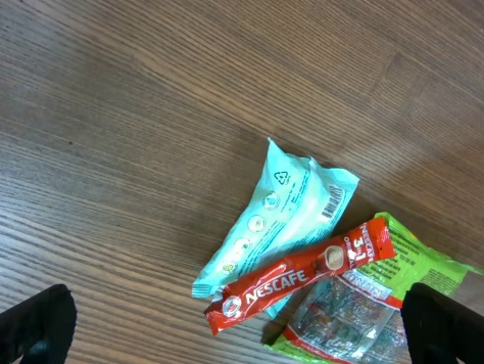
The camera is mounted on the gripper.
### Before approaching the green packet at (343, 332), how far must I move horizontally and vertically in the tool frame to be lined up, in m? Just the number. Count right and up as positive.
[0.091, -0.171]

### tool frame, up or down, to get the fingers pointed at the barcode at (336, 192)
down

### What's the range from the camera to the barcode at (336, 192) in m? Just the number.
0.241

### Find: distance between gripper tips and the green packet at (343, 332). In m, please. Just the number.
0.235

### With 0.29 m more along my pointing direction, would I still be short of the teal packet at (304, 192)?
No.

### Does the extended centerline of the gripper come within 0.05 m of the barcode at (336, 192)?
No.

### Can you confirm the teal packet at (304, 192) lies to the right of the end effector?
Yes.

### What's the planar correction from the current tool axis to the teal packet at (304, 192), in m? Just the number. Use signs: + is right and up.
[0.045, -0.032]

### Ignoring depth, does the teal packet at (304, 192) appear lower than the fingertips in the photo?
No.

